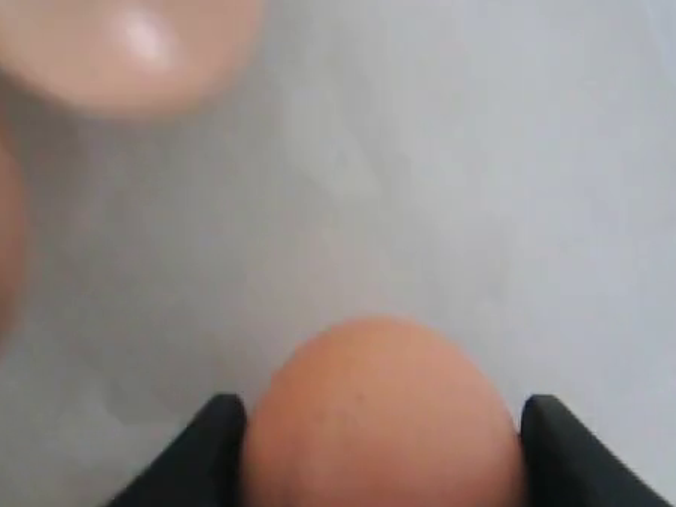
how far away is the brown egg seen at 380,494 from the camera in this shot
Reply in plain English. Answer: 97 mm, roughly.
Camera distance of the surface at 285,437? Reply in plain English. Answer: Approximately 102 mm.
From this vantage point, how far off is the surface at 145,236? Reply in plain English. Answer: The camera is 135 mm from the surface at 145,236.
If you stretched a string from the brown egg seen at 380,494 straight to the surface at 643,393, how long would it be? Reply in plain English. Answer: The distance is about 87 mm.
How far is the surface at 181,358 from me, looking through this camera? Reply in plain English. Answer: Roughly 140 mm from the viewpoint.
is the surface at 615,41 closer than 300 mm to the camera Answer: Yes.
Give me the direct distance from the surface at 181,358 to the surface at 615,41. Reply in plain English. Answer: Around 103 mm, point to point.
